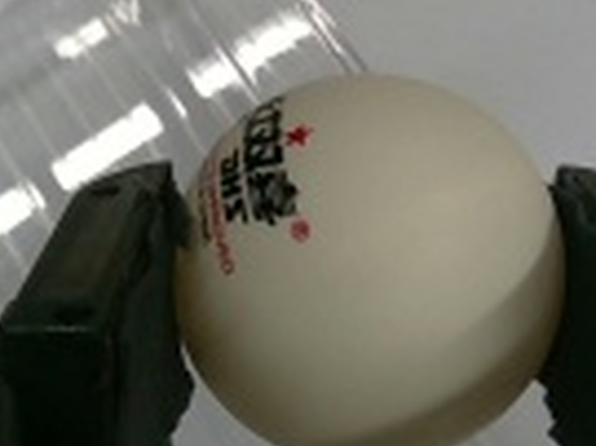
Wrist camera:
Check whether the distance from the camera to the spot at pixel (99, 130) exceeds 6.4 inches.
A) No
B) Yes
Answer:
B)
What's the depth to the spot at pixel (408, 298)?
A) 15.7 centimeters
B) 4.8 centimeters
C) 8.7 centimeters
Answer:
C)
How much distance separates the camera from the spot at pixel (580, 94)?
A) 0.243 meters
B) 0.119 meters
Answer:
A)
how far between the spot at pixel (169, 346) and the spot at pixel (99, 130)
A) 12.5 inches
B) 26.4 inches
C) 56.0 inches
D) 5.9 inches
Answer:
D)
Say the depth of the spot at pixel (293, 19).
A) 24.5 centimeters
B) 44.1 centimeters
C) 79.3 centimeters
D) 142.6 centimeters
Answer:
A)
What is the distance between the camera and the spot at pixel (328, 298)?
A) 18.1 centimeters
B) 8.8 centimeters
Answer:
B)
